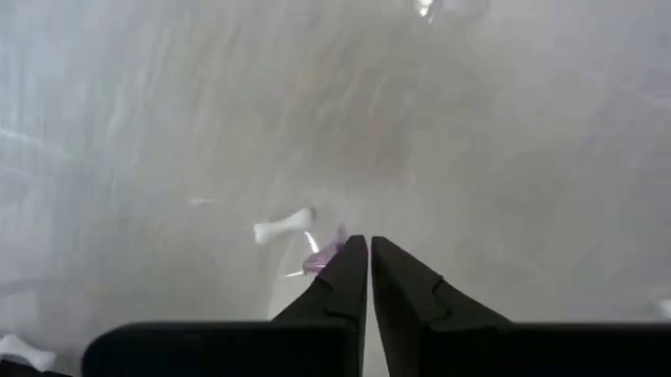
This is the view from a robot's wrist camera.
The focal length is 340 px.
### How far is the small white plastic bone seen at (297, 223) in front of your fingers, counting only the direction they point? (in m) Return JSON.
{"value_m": 0.030}

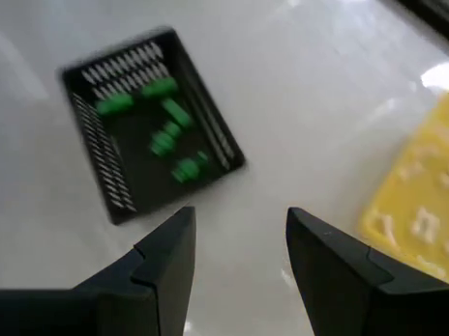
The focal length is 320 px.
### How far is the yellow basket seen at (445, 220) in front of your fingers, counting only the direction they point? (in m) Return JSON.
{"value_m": 0.146}

